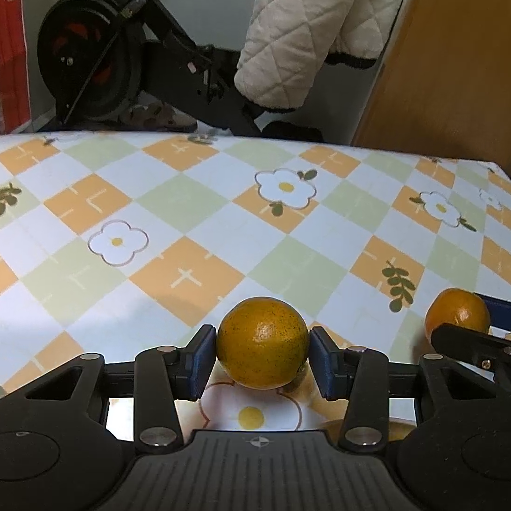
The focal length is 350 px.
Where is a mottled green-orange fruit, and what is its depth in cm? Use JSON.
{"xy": [262, 336], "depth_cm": 13.7}
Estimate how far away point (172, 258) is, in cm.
23.8
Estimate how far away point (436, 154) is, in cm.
56.1
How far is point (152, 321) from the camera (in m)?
0.203
